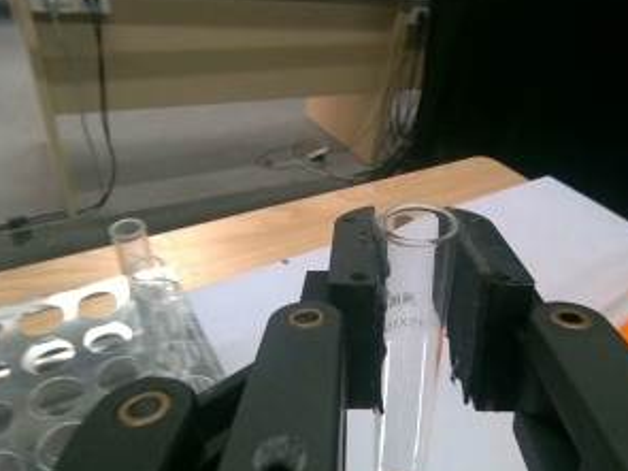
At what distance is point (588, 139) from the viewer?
3.643 ft

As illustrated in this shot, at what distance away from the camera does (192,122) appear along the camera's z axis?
2230 mm

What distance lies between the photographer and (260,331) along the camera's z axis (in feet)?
1.07

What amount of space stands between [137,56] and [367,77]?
0.83m

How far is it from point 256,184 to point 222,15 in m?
0.61

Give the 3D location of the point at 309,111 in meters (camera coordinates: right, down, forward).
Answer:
(-0.015, -0.625, 2.362)

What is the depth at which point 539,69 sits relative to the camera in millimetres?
1205

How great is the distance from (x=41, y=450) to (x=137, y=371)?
4.2cm

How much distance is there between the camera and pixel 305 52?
64.07 inches

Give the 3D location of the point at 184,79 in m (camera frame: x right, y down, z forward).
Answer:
(-0.400, -0.486, 1.495)

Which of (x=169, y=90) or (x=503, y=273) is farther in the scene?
(x=169, y=90)

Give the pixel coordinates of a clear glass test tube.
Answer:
[411, 337]

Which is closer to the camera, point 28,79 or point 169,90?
point 169,90

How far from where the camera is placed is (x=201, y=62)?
1.49 metres

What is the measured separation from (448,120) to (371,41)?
0.47m

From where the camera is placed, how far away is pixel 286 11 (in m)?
1.51

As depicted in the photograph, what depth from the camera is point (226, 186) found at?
1.79 metres

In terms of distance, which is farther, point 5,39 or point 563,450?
point 5,39
